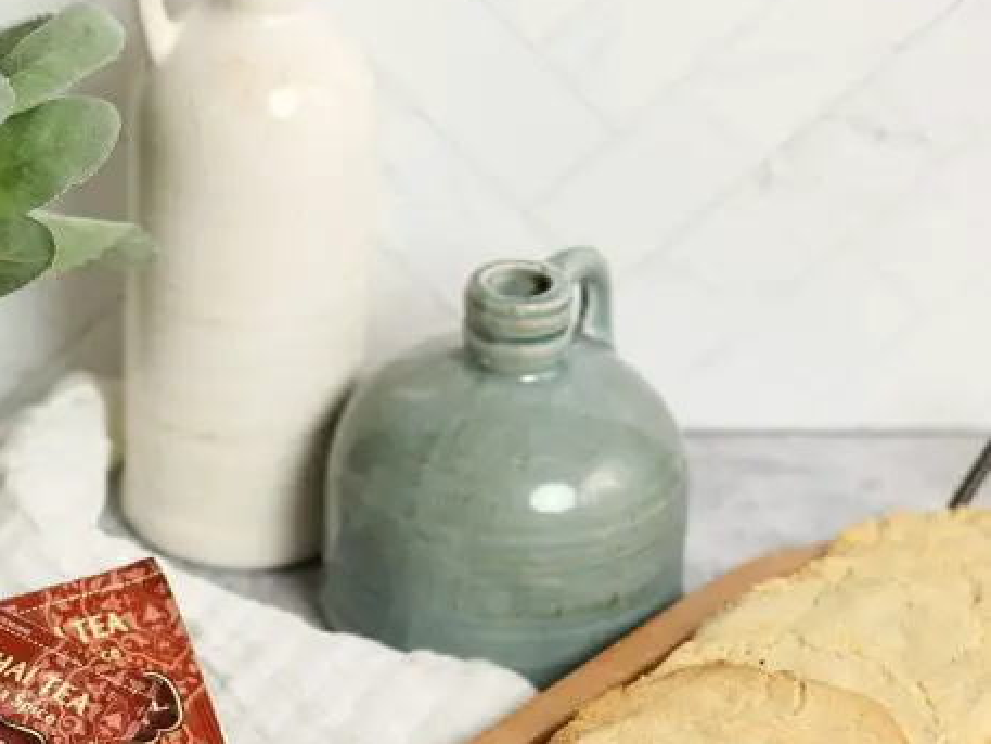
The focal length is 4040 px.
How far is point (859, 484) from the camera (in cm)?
133.9
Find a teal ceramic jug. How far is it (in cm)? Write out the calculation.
Position in the image: (510, 484)
Edge pixels: (443, 651), (595, 252)
Size in the image = √((595 - 443)² + (651 - 252)²) = 427 px
Physical size ≈ 12.6 cm
Distance = focal length × physical size / size in the image = 4040 × 12.6 / 427 = 119.2 cm
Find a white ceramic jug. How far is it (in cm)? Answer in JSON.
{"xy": [243, 252], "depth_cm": 122.3}
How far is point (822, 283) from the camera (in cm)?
133.7
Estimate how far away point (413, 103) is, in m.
1.289
